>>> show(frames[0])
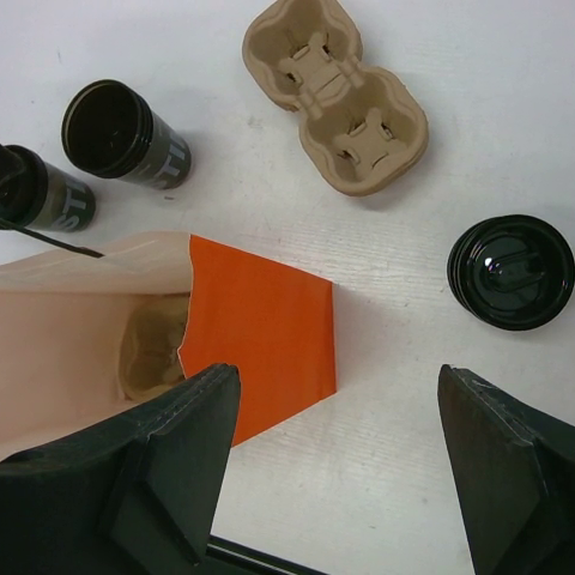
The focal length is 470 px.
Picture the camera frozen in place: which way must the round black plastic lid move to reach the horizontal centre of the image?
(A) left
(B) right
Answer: A
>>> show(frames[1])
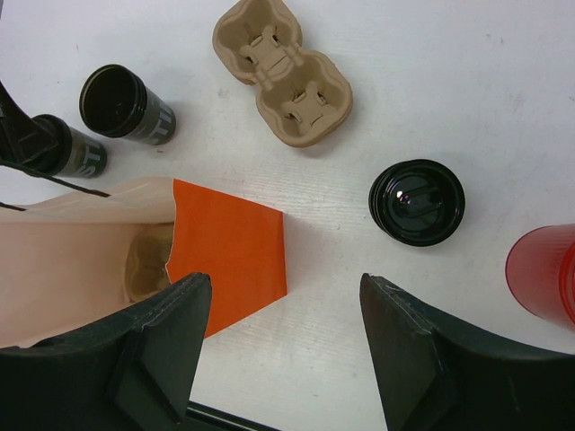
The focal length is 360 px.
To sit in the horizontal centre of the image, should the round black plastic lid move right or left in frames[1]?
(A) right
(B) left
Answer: B
